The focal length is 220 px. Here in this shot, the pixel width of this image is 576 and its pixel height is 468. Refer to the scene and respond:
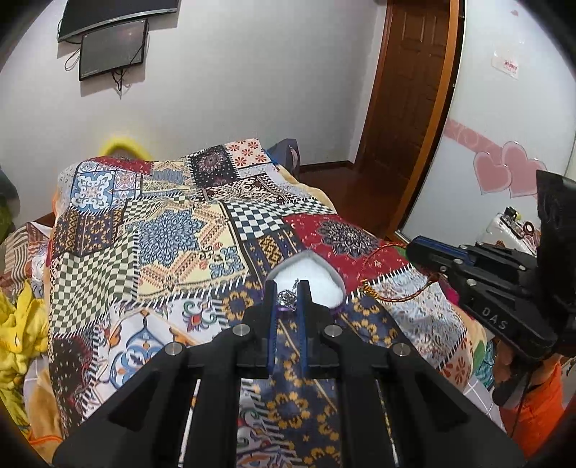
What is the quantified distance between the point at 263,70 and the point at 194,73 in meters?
0.460

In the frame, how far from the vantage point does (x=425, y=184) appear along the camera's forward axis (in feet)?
3.419

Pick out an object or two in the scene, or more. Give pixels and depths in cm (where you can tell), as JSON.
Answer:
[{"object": "small silver trinket", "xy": [287, 298], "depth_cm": 24.6}, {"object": "quilt", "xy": [173, 234], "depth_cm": 33.4}, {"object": "heart-shaped box", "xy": [313, 279]}]

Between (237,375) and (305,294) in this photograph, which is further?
(305,294)

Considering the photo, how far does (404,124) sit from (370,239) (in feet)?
5.553

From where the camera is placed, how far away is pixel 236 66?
1.074 meters

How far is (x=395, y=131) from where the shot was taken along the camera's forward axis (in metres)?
1.637

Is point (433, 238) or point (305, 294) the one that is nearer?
point (305, 294)

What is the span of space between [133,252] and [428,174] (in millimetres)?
1290

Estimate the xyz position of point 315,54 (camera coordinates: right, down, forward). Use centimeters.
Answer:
(20.1, -133.9, 126.2)

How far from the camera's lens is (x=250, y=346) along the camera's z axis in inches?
2.93

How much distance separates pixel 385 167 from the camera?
184.9 centimetres

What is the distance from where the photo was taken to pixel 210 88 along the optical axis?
3.574 ft

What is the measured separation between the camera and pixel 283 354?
219 millimetres

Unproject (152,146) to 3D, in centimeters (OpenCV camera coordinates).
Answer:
(-84.1, -52.9, 110.7)

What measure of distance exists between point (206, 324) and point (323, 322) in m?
0.202

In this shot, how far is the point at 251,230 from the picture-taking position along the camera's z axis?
14.74 inches

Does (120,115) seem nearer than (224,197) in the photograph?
No
